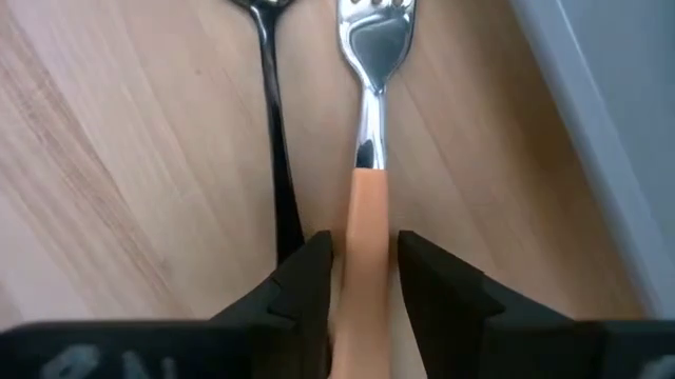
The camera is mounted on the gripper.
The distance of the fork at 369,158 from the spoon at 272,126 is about 1.1in.
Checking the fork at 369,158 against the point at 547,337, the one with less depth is the point at 547,337.
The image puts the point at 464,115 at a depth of 3.9in.
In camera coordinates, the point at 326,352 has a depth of 4.0in.
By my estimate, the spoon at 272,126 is 3.8in from the camera.
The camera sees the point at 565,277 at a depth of 4.1in.
